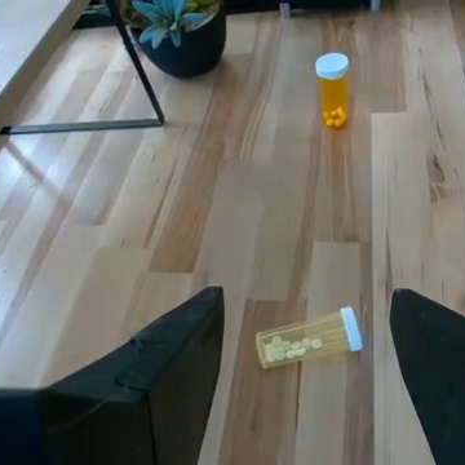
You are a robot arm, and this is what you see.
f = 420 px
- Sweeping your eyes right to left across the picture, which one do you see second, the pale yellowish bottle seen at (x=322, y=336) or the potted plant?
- the potted plant
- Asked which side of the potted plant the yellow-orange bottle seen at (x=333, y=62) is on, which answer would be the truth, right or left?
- right
